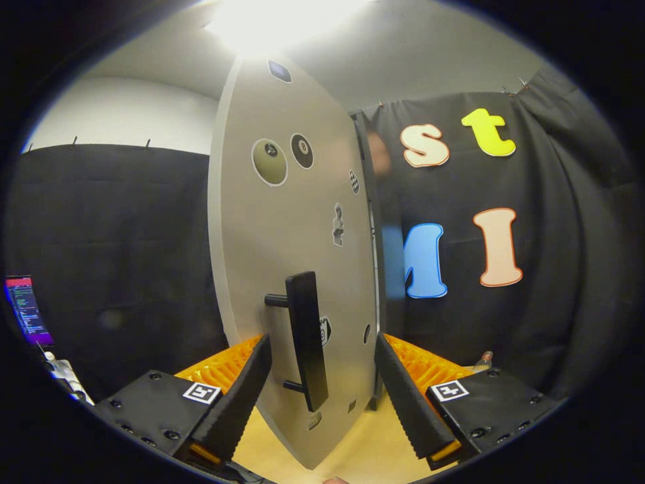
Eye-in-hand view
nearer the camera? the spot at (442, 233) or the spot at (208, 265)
spot at (442, 233)
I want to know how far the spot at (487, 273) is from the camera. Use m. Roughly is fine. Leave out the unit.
0.54
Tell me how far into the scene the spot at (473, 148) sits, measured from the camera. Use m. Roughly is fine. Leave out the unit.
0.55
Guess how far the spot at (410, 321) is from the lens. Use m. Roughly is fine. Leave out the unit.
0.67
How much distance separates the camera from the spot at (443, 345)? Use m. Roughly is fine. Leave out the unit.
0.60
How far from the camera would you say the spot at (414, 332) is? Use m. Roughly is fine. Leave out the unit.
0.66
